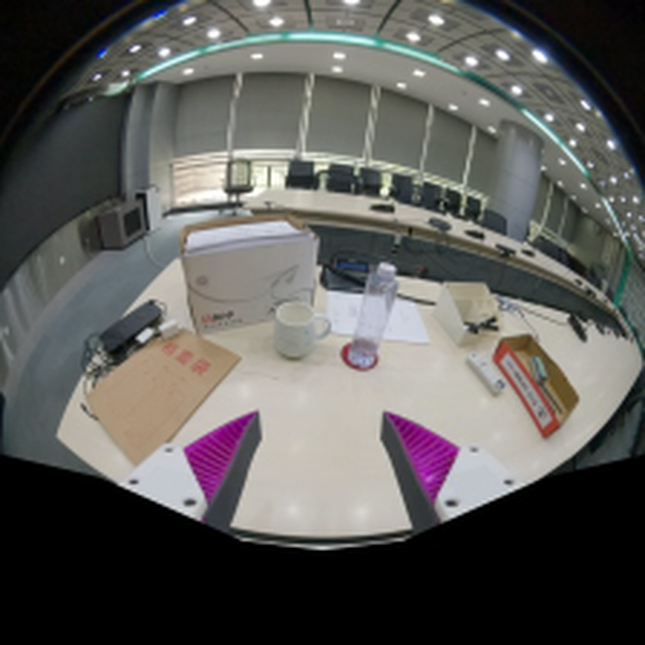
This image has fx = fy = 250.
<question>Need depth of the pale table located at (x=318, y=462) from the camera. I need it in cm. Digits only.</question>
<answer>37.4</answer>
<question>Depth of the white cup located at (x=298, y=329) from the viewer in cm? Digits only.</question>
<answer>50.0</answer>
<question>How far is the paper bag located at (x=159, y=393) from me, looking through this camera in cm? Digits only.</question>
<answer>41.8</answer>
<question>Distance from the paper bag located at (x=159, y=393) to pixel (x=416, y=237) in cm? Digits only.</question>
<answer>195.5</answer>
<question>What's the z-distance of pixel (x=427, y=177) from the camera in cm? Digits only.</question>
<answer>475.5</answer>
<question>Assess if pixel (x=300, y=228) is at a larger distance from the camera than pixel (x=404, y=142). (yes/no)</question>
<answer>No.</answer>
